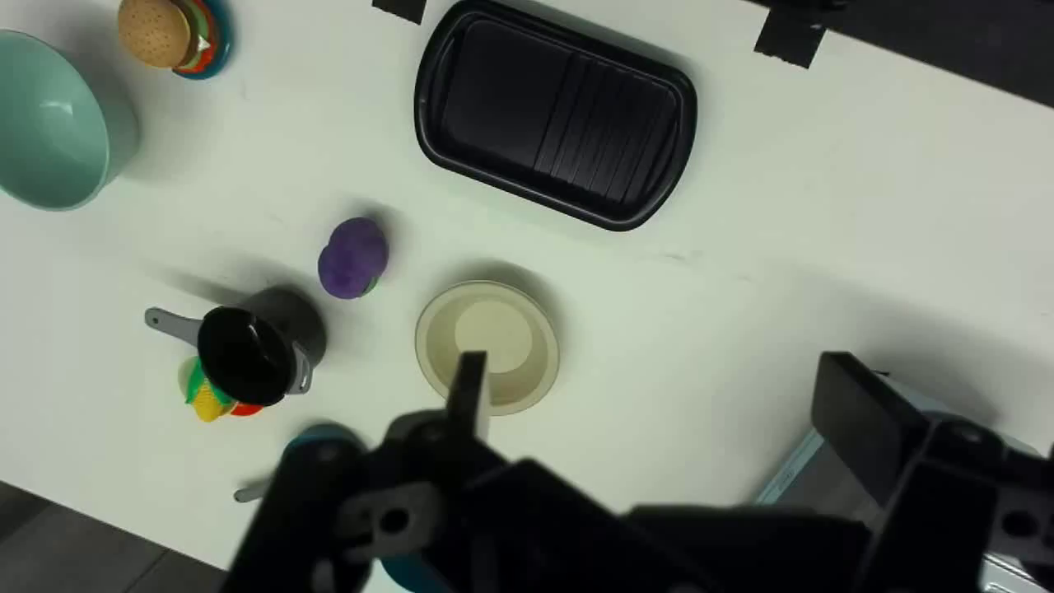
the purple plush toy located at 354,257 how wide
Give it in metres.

0.061 metres.

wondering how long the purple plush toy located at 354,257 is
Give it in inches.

3.6 inches.

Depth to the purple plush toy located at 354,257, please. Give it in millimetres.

591 millimetres.

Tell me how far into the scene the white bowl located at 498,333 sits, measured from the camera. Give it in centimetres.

66.7 centimetres.

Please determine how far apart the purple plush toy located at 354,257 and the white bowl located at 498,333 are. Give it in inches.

6.9 inches.

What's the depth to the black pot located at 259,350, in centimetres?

66.3 centimetres.

